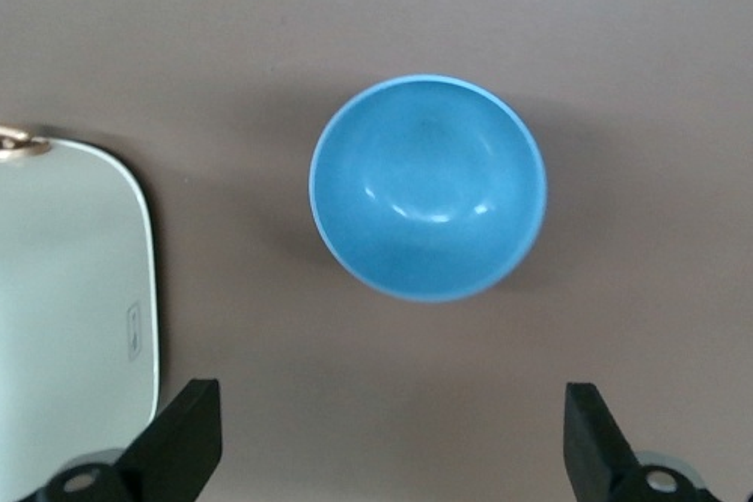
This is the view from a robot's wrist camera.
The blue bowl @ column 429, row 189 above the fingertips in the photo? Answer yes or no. Yes.
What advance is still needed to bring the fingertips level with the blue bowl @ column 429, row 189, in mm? About 220 millimetres.
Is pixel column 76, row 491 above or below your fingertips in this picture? Below.
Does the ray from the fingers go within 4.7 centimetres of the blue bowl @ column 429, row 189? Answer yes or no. yes
